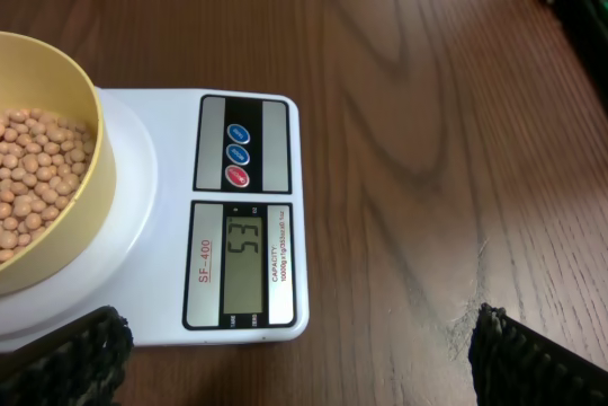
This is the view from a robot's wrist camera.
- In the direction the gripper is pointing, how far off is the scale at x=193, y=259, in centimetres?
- Approx. 8.5 centimetres
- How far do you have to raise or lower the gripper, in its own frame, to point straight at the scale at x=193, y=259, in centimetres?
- Down by 3.7 centimetres
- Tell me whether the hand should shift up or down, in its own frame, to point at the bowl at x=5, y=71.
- Up
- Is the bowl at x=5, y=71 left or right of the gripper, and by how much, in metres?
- Left by 0.144 metres
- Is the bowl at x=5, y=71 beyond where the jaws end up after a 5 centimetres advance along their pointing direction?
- Yes
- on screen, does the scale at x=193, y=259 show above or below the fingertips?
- Above
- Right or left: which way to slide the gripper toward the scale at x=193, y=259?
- Left
